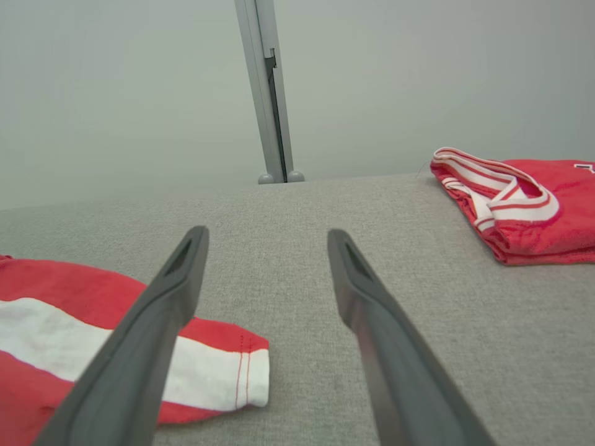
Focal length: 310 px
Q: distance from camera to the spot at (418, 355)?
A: 65 mm.
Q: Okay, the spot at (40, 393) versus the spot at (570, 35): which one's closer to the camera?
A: The spot at (40, 393).
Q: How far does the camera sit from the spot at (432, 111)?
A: 613 mm.
